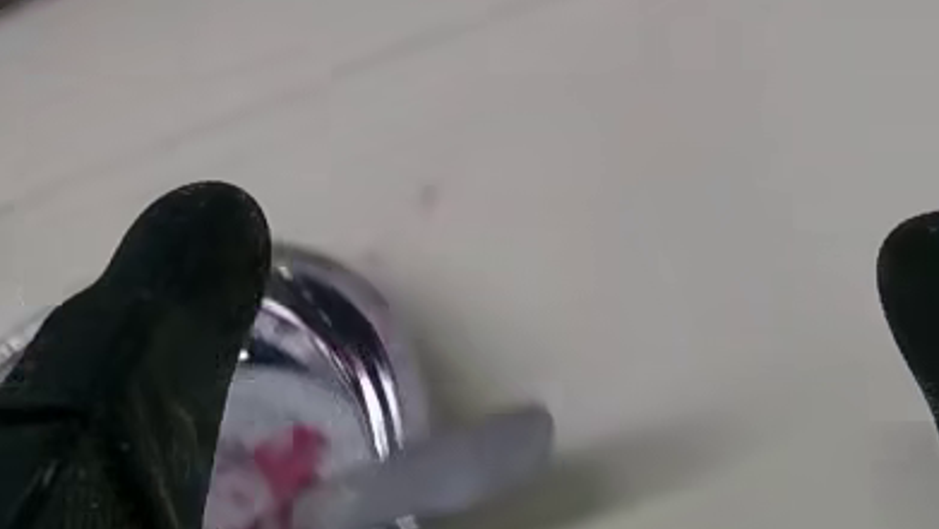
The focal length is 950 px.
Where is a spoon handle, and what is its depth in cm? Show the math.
Position in the image: (435, 470)
Edges: (413, 444), (441, 516)
Span in the image = √((441 - 413)² + (516 - 444)²) = 77 px
Actual span ≈ 1.3 cm
Distance = focal length · actual span / span in the image = 950 · 1.3 / 77 = 16.0 cm
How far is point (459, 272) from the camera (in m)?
0.216
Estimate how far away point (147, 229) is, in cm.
8.9
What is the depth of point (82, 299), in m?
0.079
